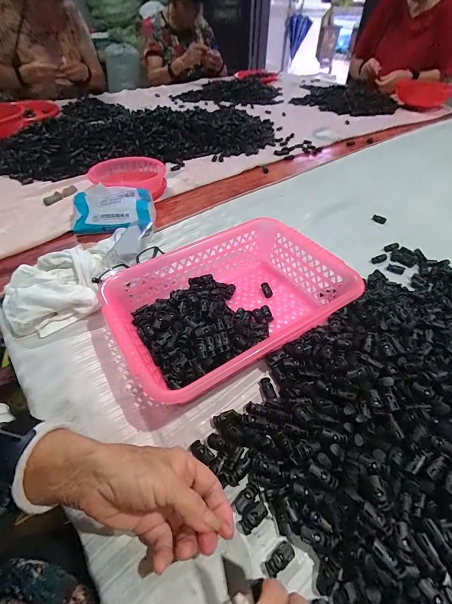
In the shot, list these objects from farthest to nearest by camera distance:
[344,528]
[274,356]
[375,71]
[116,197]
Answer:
[375,71] → [116,197] → [274,356] → [344,528]

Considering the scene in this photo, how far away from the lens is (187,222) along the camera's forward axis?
0.635m

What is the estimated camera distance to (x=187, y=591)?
0.794 ft

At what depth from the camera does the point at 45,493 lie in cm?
23.1

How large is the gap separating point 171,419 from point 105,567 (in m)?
0.134

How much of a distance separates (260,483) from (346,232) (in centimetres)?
48.7

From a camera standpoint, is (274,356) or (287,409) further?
(274,356)

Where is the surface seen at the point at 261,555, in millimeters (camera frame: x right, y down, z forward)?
(30, 219, 262)

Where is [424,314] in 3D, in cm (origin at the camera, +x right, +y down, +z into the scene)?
(26.5, 1.7, 40.2)

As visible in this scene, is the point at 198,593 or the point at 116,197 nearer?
the point at 198,593

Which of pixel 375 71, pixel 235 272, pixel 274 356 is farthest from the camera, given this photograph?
pixel 375 71

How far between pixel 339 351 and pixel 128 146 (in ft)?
2.863

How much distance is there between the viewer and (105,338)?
0.420m

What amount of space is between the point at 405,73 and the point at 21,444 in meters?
2.055

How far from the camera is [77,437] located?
0.246 m

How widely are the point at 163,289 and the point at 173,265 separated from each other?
40 millimetres

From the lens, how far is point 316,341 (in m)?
0.387

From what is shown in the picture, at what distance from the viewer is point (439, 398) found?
0.301m

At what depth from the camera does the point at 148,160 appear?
31.23 inches

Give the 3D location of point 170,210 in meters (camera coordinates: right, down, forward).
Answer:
(-0.129, -0.213, 0.702)

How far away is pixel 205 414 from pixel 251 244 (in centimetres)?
28.5

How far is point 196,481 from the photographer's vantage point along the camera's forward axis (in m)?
0.266

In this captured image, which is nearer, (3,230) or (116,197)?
(116,197)
